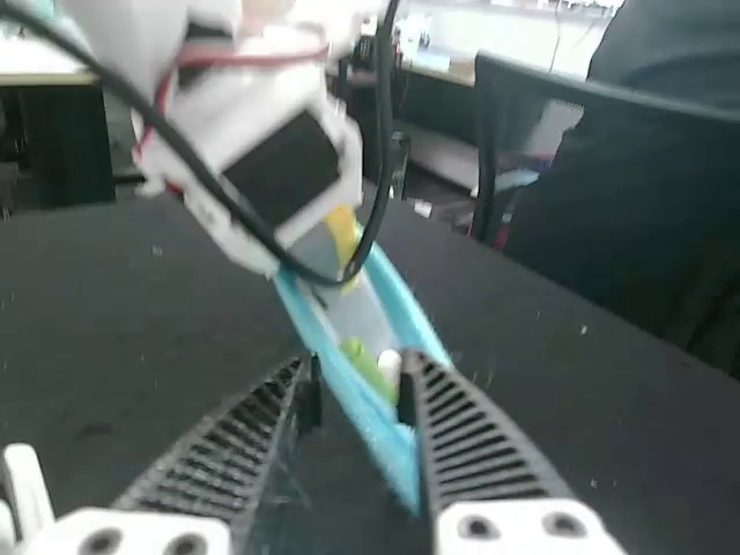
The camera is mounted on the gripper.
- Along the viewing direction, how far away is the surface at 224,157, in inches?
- Maybe 5.0in.
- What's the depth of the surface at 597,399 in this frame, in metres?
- 0.377m or so.
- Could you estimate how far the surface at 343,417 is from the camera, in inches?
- 13.7in from the camera.
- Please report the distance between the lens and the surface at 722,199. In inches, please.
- About 23.6in.
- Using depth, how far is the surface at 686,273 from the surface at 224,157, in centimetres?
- Roughly 68.8cm.
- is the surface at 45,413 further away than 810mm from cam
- No.
